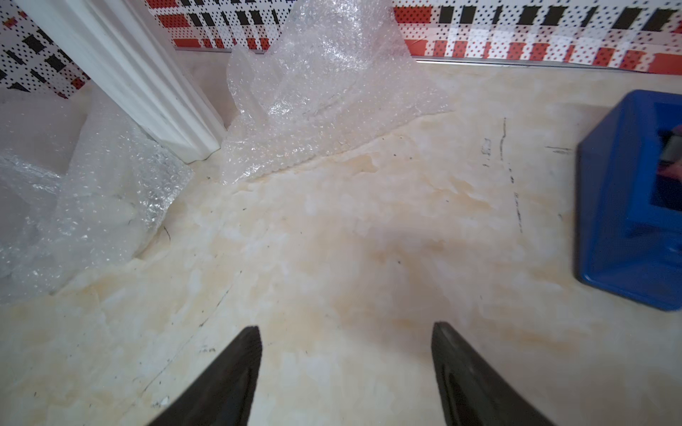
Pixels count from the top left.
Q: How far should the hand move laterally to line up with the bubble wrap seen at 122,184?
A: left by 24.1 centimeters
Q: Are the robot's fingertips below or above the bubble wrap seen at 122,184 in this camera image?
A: below
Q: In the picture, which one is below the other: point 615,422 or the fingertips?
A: point 615,422
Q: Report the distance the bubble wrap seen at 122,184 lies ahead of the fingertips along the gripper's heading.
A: 17.6 centimeters
